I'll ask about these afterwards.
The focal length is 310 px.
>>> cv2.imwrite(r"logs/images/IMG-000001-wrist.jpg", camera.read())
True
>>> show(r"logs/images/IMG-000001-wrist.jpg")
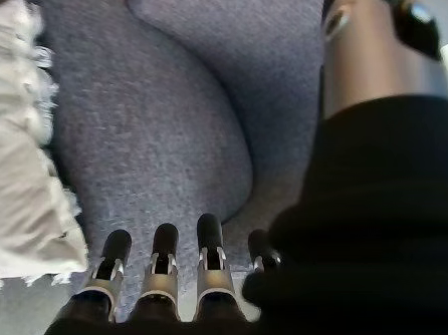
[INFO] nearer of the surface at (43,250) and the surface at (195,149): the surface at (43,250)
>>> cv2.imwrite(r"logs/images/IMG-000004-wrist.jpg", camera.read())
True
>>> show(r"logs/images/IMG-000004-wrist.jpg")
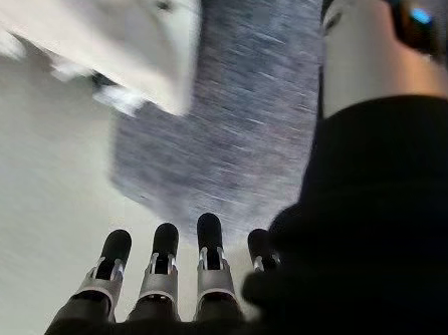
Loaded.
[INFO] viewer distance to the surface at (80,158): 54.1 cm
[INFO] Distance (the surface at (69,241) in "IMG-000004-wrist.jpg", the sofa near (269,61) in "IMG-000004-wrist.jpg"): 57.1 cm
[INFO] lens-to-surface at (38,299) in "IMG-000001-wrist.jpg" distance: 67.1 cm
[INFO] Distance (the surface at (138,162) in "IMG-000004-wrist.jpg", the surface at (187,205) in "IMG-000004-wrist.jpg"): 5.7 cm
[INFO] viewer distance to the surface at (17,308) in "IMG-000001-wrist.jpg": 63.2 cm
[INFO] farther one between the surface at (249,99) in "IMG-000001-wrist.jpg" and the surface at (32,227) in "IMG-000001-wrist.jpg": the surface at (249,99) in "IMG-000001-wrist.jpg"
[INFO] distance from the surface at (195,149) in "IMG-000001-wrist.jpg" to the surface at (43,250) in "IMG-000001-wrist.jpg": 35.7 cm
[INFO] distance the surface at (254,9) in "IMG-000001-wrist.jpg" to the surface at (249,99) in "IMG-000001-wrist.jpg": 25.6 cm
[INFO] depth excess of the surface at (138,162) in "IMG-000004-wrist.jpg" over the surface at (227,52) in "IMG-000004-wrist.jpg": 6.0 cm
